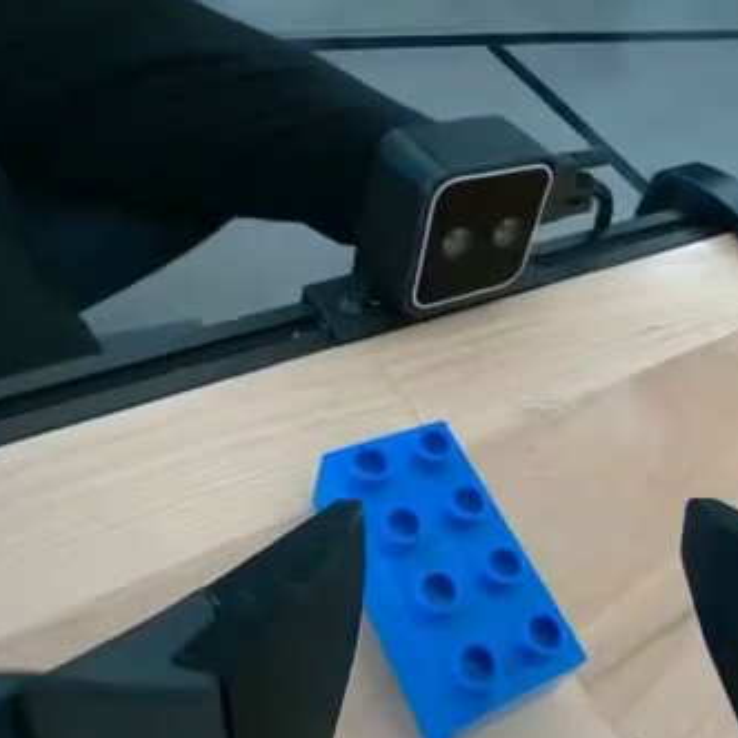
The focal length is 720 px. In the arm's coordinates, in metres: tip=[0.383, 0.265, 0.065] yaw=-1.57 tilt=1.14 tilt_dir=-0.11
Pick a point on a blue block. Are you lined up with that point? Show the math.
Blue block: pixel (474, 630)
Spot straight below the gripper: (449, 664)
Error right in the image ≈ 0.006 m
Error up in the image ≈ 0.008 m
Image right, in the arm's axes = (cos(yaw), sin(yaw)) = (cos(-1.57), sin(-1.57)) = (0.001, -1.000)
Image up, in the arm's axes = (-sin(yaw), cos(yaw)) = (1.000, 0.001)
Move = error right · image right + error up · image up = 0.006 · (0.001, -1.000) + 0.008 · (1.000, 0.001) = (0.008, -0.006) m
New position = tip + move = (0.383, 0.265) + (0.008, -0.006) = (0.391, 0.259) m
Distance to move = √(0.008² + (-0.006)²) = 0.010 m
Lined up (within 0.02 m)? 0.010 < 0.02, so yes
